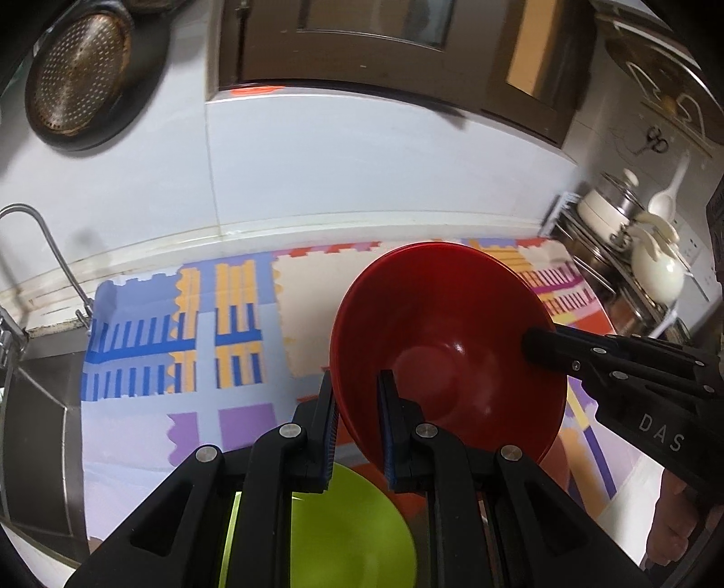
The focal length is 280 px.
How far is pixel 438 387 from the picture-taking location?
15.7cm

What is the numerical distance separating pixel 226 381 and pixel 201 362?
41 millimetres

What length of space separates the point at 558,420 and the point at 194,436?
1.007 ft

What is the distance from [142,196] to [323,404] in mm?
381

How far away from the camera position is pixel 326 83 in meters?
0.279

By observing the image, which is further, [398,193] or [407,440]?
[398,193]

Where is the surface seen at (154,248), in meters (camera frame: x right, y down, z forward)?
(-0.311, -0.090, 0.333)

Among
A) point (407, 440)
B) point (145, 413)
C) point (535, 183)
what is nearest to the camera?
point (407, 440)

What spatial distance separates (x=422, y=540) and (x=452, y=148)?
0.521 metres

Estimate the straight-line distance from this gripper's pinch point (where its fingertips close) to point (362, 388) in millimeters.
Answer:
5

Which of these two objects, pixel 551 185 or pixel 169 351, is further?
pixel 551 185

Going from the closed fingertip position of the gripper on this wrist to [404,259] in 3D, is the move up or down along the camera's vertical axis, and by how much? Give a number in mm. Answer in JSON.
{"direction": "up", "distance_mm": 58}

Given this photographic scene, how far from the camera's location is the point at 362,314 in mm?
126

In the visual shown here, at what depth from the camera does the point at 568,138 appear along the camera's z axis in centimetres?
45.6

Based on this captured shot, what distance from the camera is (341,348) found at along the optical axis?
11.0 cm

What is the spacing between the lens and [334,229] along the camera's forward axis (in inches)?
16.56

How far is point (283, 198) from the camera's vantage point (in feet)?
1.197

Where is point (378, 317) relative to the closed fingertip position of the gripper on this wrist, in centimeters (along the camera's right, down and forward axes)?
(1.0, -3.0, 0.9)

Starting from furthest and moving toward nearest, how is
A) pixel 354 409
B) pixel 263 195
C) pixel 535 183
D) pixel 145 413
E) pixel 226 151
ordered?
pixel 535 183, pixel 263 195, pixel 226 151, pixel 145 413, pixel 354 409

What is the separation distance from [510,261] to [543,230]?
0.197 metres

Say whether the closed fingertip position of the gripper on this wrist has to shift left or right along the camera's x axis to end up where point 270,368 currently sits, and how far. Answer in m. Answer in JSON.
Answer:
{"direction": "left", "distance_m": 0.100}

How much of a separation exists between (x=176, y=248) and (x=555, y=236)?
2.641ft

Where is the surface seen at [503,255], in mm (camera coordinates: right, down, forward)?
(306, -110, 525)

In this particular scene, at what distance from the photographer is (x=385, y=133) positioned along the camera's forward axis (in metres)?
0.331

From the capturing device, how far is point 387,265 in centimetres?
12.8

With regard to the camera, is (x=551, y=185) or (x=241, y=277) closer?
(x=241, y=277)

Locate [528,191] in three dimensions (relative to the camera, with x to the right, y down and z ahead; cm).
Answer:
(37.6, -25.6, 49.2)
